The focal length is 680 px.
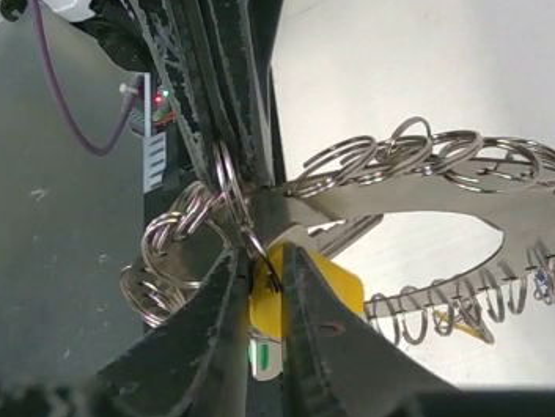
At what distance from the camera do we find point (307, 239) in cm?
16.3

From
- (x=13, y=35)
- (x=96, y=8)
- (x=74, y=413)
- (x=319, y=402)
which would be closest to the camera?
(x=74, y=413)

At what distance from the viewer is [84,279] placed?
63.3cm

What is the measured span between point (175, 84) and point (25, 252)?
61.5 cm

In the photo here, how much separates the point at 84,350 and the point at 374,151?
1.659 ft

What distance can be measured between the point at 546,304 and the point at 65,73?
58.0 centimetres

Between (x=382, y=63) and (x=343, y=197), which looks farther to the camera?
(x=382, y=63)

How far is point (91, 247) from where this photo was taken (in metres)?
0.64

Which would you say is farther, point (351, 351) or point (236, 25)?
point (236, 25)

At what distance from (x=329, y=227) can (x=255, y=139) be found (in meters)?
0.03

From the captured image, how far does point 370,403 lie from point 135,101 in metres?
0.63

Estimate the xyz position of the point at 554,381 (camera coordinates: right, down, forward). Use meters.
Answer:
(0.153, 0.096, 0.381)

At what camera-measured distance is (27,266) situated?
688mm

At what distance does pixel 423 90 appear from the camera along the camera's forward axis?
0.49 m

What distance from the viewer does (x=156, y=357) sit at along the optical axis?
0.09 m

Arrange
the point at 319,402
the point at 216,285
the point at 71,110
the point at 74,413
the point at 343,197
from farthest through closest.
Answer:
1. the point at 71,110
2. the point at 343,197
3. the point at 216,285
4. the point at 319,402
5. the point at 74,413

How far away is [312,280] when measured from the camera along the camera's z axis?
0.12 meters

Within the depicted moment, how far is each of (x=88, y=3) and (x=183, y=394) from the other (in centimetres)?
48.1

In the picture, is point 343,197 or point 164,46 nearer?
point 164,46

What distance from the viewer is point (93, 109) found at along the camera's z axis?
0.71 m

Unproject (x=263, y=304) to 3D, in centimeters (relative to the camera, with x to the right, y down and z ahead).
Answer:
(-0.3, 2.2, 15.7)

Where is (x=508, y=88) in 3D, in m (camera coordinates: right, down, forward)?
(0.154, -0.080, 0.450)

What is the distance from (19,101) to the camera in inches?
31.61
